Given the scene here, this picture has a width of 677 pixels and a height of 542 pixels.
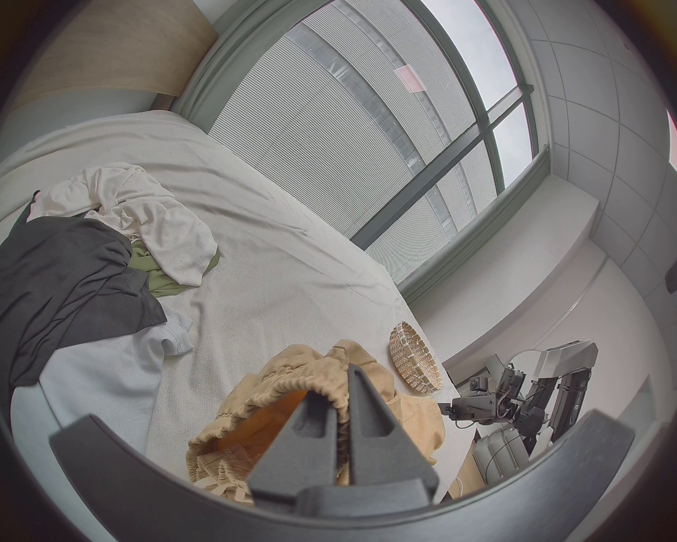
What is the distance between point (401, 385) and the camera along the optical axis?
480 millimetres

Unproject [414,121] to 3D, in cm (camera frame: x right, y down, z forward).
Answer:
(55.7, -107.6, 103.1)

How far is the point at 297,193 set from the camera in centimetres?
118.6

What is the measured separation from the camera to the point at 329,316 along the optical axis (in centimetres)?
48.7

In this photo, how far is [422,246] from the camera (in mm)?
1687

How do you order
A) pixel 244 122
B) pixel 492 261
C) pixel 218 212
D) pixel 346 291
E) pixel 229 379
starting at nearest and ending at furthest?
1. pixel 229 379
2. pixel 218 212
3. pixel 346 291
4. pixel 244 122
5. pixel 492 261

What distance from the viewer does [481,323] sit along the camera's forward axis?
1.508 m

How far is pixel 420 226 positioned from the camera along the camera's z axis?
1537 mm

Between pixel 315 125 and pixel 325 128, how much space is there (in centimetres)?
6.7

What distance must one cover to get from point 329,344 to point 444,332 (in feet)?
6.003

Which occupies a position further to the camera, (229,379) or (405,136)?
(405,136)

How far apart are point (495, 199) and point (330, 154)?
1.735m

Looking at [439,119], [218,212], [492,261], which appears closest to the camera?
[218,212]

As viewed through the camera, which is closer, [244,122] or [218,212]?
[218,212]

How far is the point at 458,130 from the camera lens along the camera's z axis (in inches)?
44.05

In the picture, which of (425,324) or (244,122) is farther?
(425,324)

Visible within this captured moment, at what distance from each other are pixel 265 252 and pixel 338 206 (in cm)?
100.7

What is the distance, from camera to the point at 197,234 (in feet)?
0.928

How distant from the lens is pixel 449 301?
5.968 feet

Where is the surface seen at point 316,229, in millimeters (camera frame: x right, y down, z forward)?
(-108, -215, 935)

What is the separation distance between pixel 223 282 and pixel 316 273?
32.2 cm

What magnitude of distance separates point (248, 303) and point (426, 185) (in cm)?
147.9

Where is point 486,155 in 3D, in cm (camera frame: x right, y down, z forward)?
(137.4, -106.6, 121.4)
